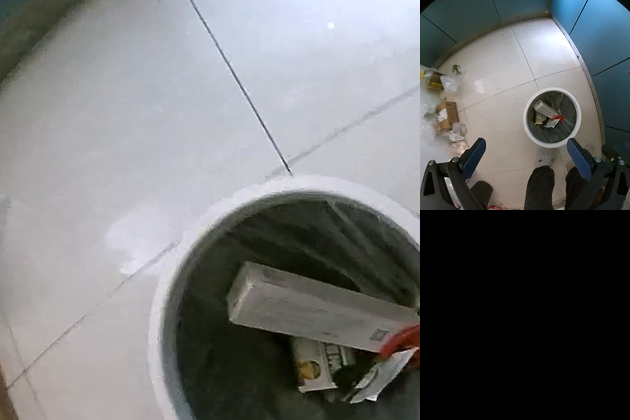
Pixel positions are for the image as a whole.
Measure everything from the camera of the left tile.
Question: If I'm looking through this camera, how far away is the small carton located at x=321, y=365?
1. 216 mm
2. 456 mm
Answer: 2. 456 mm

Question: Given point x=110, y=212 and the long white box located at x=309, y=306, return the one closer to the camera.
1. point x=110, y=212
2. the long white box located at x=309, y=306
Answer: 2. the long white box located at x=309, y=306

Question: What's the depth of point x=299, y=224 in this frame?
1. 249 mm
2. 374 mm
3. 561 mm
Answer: 2. 374 mm

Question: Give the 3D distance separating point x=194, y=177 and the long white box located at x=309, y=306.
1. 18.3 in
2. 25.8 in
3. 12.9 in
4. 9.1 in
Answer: 3. 12.9 in

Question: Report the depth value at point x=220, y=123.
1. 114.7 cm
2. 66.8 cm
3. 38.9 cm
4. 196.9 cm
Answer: 2. 66.8 cm

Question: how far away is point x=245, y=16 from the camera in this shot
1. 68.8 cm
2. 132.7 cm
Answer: 1. 68.8 cm

